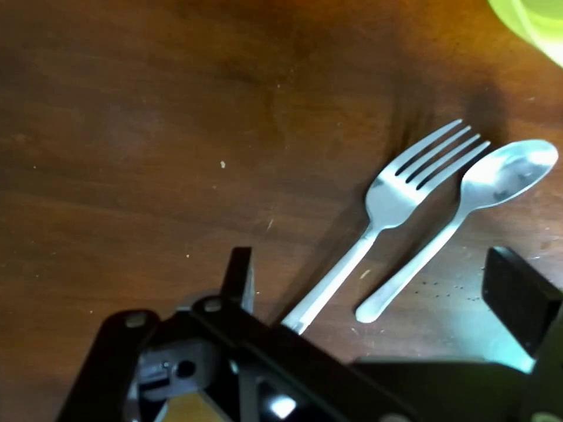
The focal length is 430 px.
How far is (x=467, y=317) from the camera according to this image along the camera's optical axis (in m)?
0.258

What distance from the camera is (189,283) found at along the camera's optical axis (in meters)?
0.236

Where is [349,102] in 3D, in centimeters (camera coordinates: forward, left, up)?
(20.1, -3.2, 5.1)

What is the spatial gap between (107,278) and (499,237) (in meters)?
0.215

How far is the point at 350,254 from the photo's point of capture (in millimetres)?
233

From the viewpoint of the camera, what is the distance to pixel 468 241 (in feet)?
0.778

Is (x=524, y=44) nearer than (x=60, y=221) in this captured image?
Yes

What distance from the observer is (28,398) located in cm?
26.3

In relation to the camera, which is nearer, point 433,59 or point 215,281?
point 433,59

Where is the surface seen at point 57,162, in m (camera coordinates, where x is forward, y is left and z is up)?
(0.204, 0.105, 0.023)

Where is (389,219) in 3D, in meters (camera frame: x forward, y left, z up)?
(0.225, -0.057, -0.004)

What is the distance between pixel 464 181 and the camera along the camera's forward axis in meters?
0.221

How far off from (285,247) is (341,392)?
0.155 metres

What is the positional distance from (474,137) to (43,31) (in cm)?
20.0

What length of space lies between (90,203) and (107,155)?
0.027 meters

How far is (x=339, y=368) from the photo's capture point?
85mm

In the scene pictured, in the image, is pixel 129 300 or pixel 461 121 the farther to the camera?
pixel 129 300

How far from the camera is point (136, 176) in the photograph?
21.0cm

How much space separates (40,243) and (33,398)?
0.361 feet

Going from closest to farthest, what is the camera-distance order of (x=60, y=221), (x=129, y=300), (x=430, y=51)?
1. (x=430, y=51)
2. (x=60, y=221)
3. (x=129, y=300)

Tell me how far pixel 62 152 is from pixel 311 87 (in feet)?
0.392

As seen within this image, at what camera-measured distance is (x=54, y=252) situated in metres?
0.223

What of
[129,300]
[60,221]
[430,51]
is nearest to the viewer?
[430,51]
